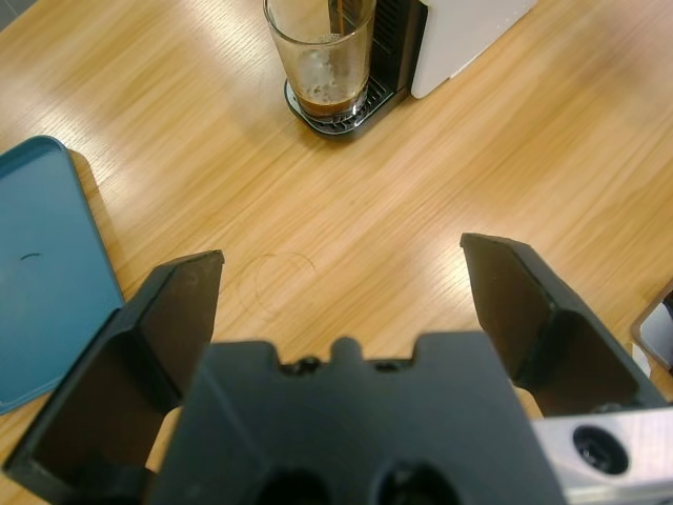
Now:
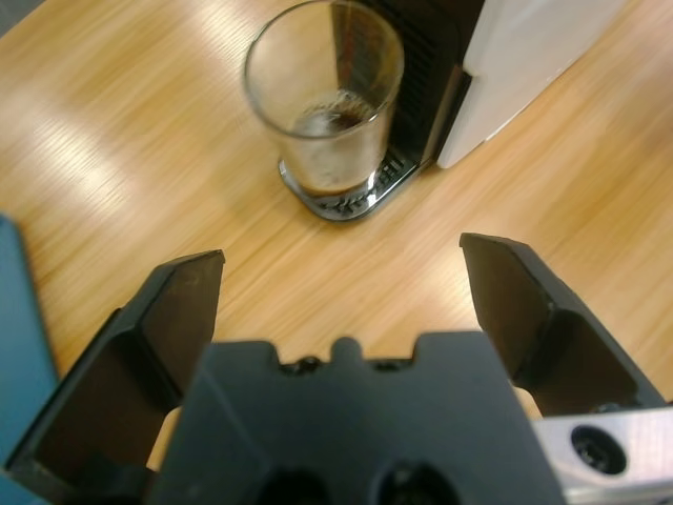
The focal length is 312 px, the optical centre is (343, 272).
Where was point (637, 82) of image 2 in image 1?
[575, 32]
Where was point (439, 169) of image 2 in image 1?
[413, 100]
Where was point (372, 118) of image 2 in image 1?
[357, 31]
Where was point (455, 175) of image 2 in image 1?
[427, 105]
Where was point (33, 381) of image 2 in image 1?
[85, 271]
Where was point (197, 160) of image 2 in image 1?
[216, 96]
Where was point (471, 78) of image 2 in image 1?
[427, 7]
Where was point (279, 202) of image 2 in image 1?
[286, 127]
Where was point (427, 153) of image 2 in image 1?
[401, 80]
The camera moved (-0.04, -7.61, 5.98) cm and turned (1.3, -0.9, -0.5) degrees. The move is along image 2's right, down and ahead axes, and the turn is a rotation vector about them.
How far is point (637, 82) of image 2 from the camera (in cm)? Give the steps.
Match in image 1: (575, 32)
Lens distortion: too large to triangulate
Estimated depth ≈ 24.0 cm
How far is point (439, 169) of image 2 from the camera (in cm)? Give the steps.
Match in image 1: (413, 100)
Lens distortion: small
Without the rotation = (413, 100) rotated by (-1.3, 0.9, 0.5) degrees = (419, 109)
Parallax in y = 109 - 169 = -60 px
Pixels from centre = 109 - 272 = -163 px
Depth = (focal length * move down - pixels from centre * move ahead) / parallax = (312 * (-7.61) - (-163) * 5.98) / (-60) = (-2374.32 - (-974.74)) / (-60) = -1399.58 / (-60) = 23.3 cm
